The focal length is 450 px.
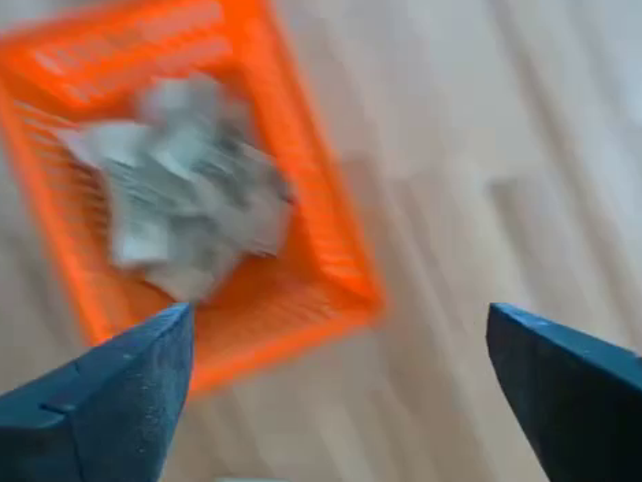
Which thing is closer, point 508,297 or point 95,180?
point 95,180

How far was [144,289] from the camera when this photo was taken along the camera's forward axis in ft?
0.71

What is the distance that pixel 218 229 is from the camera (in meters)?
0.21

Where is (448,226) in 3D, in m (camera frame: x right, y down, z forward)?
(0.070, -0.008, 0.247)

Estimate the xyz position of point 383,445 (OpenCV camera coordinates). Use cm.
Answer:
(3.4, 11.1, 24.1)

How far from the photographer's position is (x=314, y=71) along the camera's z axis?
235mm

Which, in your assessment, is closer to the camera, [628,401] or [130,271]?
[628,401]

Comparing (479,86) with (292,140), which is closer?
(292,140)

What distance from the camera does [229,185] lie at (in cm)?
21.0

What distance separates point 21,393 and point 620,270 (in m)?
0.30

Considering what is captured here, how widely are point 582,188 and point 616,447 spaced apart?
225 mm

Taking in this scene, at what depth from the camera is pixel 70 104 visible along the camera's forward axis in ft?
0.68

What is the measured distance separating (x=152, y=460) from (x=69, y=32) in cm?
16.2

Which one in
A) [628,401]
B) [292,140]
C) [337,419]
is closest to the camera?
[628,401]

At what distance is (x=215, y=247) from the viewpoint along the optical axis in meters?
0.21

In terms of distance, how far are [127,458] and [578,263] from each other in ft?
0.85

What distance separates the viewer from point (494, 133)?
0.25 metres

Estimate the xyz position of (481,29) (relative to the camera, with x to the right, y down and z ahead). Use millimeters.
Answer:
(89, -117, 250)

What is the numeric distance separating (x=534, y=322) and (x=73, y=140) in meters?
0.20

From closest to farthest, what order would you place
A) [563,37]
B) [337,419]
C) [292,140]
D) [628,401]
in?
[628,401]
[292,140]
[337,419]
[563,37]

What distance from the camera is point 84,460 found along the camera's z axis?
6.1 centimetres

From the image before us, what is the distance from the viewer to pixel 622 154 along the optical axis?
264mm

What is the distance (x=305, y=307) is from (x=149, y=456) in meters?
0.13
